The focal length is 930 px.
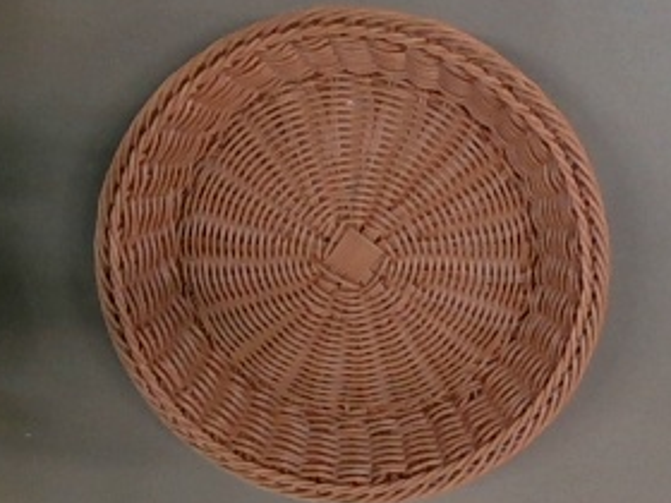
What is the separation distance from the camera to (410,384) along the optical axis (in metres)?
0.586

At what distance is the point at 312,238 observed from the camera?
572 mm

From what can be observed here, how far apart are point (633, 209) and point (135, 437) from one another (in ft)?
1.175

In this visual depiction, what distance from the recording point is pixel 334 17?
0.495m

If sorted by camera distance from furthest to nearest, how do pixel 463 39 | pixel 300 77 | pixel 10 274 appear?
pixel 10 274, pixel 300 77, pixel 463 39

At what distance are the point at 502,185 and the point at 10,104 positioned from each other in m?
0.304

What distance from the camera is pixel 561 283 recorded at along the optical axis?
0.533 m

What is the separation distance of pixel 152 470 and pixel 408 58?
1.081ft

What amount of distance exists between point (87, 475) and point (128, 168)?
236 mm

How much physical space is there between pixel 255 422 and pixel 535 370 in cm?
17.8

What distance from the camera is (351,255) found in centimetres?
57.1

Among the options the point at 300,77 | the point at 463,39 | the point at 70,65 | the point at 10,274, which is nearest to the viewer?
the point at 463,39

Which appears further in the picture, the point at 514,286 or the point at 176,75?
the point at 514,286

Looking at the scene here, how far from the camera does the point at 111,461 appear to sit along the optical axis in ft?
2.100

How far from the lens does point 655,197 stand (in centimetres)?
55.4

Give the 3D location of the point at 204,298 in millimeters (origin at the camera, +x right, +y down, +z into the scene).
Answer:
(-81, 30, 589)

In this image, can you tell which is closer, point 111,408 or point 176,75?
point 176,75

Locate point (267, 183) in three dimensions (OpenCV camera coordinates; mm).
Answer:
(-40, -41, 566)

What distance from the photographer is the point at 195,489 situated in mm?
639

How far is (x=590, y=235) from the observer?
0.505 metres

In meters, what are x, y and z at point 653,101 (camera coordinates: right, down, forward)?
(0.188, -0.089, 0.540)

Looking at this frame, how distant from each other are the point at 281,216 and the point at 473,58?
15.6 centimetres

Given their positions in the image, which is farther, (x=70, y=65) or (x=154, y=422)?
(x=154, y=422)
